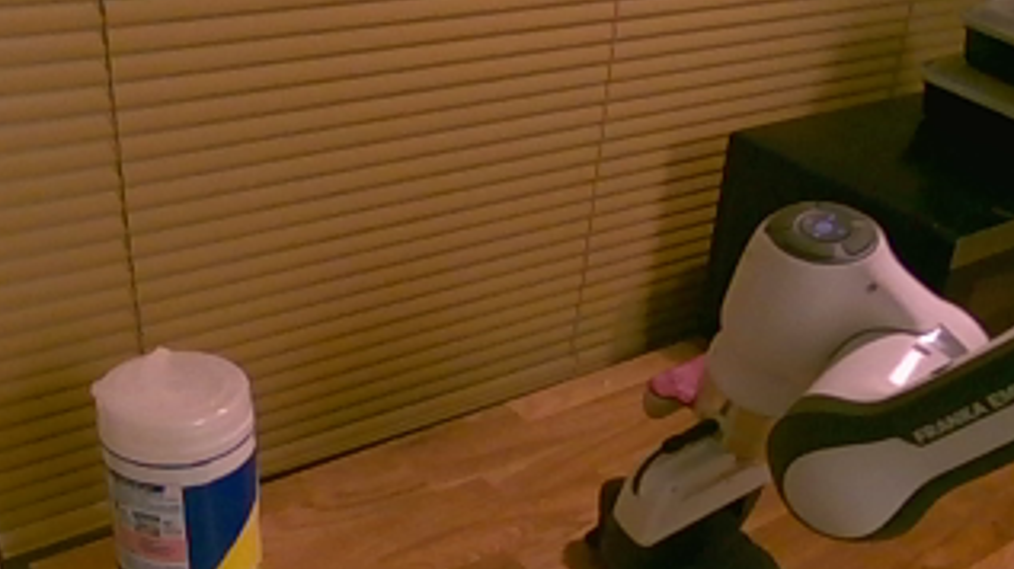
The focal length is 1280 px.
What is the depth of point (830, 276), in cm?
76.2
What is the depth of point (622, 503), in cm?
90.5
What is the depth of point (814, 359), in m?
0.81
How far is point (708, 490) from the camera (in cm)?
91.9
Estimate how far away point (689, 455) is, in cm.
88.5
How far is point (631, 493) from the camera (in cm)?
88.8
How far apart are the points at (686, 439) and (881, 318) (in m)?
0.16
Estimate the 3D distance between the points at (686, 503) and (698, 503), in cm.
1.7
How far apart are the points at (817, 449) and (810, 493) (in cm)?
2.8
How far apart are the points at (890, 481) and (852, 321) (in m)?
0.12
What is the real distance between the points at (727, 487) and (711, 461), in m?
0.05
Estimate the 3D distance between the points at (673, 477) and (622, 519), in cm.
5.8
